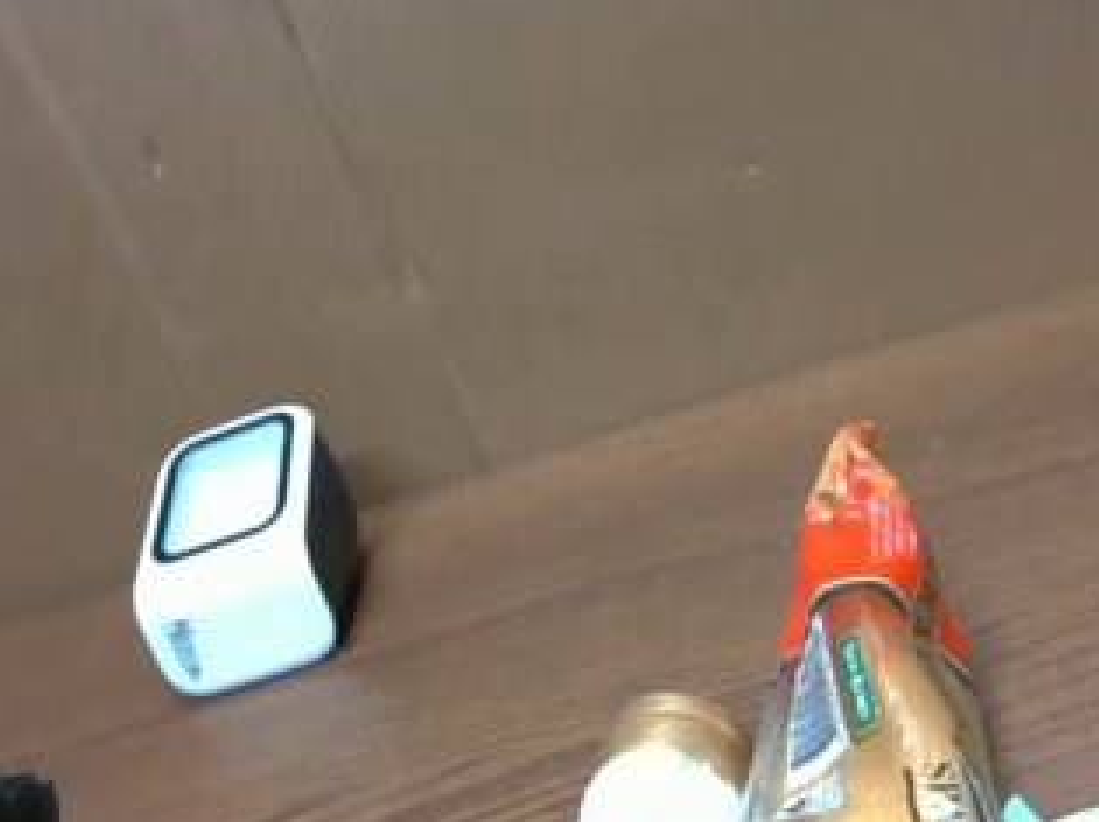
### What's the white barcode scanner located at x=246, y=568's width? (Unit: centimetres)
11.2 centimetres

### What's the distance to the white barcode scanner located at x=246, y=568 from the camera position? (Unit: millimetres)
523 millimetres

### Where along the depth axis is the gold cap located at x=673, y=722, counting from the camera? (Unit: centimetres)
33.6 centimetres

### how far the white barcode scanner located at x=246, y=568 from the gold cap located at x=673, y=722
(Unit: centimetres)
26.3 centimetres

